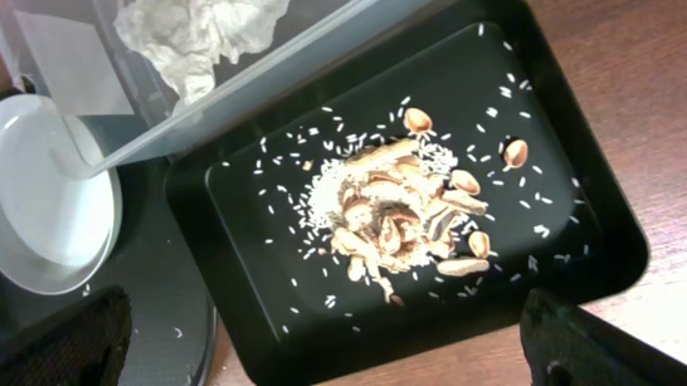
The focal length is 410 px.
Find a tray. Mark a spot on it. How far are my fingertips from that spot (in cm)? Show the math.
Where the fingertips would meet: at (322, 308), depth ≈ 9.5 cm
Tray: at (473, 50), depth ≈ 27.1 cm
Ahead = object depth − fingertip depth = 27.1 − 9.5 = 17.6 cm
Right of the fingertips ≈ 10.0 cm
Down from the fingertips ≈ -10.6 cm
Straight-line distance = √(ahead² + right² + down²) = √(17.6² + 10.0² + (-10.6)²) = 22.8 cm
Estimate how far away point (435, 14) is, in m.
0.26
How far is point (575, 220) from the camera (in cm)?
26.0
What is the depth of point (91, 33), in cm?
32.8
